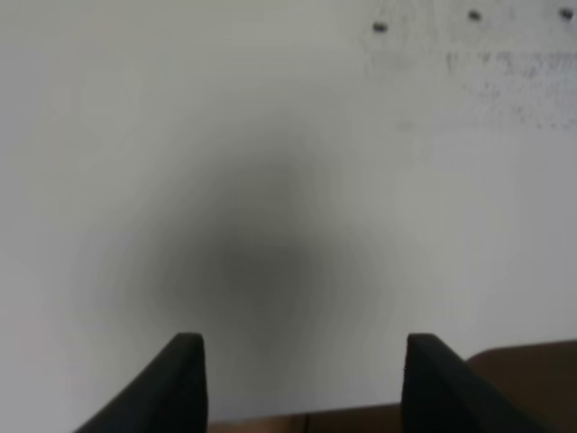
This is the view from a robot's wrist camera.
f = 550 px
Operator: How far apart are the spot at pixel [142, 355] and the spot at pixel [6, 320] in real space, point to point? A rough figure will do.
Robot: 7 centimeters.
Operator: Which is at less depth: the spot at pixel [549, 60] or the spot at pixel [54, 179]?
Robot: The spot at pixel [54, 179].
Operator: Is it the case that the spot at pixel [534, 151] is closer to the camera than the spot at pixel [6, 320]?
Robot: No.
